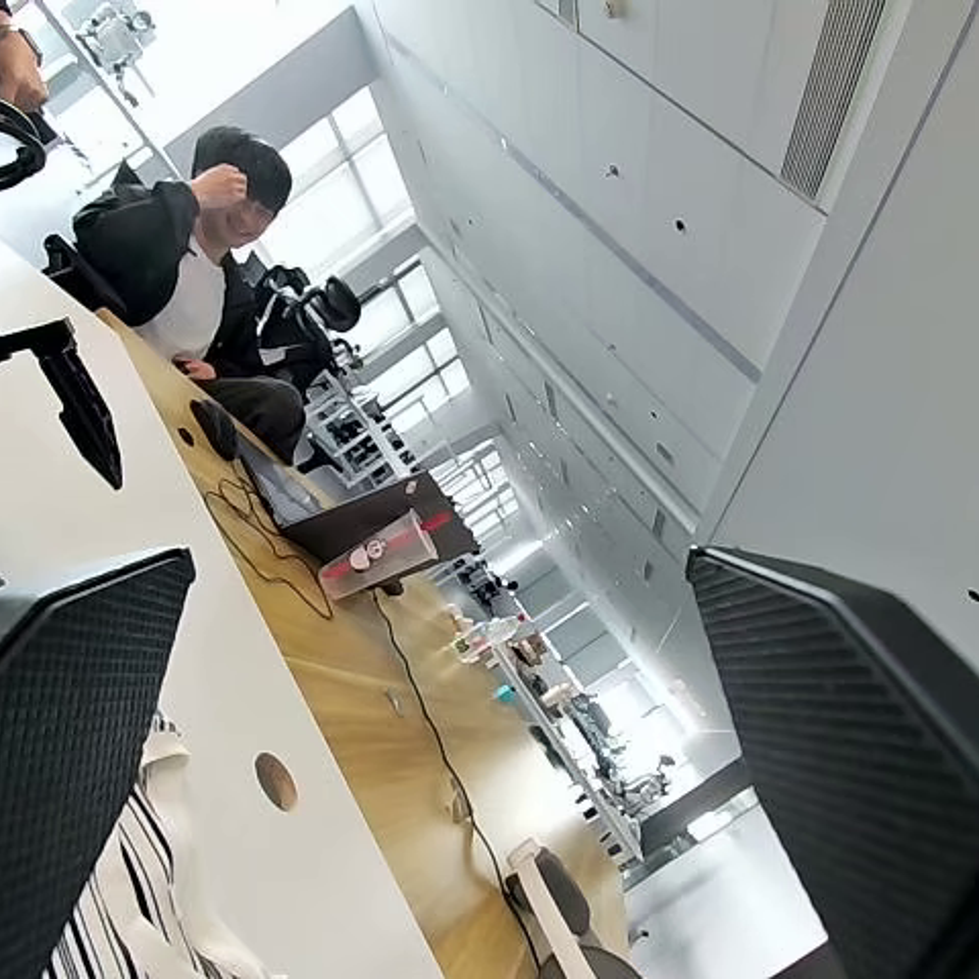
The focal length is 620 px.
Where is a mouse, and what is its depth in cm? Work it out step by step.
Location: (223, 437)
Edges: (201, 400), (236, 457)
Size in pixels = √((236 - 201)² + (457 - 400)²) = 67 px
True size ≈ 9.2 cm
Distance = focal length × true size / size in pixels = 620 × 9.2 / 67 = 85.1 cm
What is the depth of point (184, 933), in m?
0.301
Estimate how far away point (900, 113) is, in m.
1.740
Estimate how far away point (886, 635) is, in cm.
6.2
